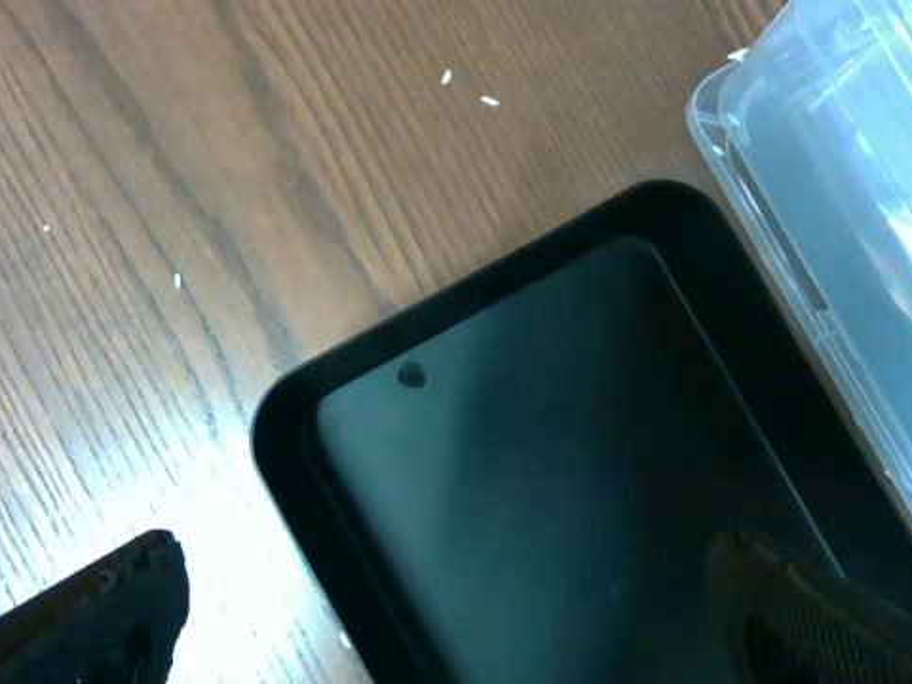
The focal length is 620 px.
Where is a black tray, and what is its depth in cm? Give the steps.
Pixel: (576, 418)
Edge pixels: (360, 651), (827, 400)
Size in the image = √((827 - 360)² + (651 - 400)²) = 530 px
True size ≈ 19.7 cm
Distance = focal length × true size / size in the image = 620 × 19.7 / 530 = 23.0 cm
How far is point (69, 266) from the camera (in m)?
0.251
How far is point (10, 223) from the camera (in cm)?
25.1
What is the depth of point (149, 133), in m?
0.259
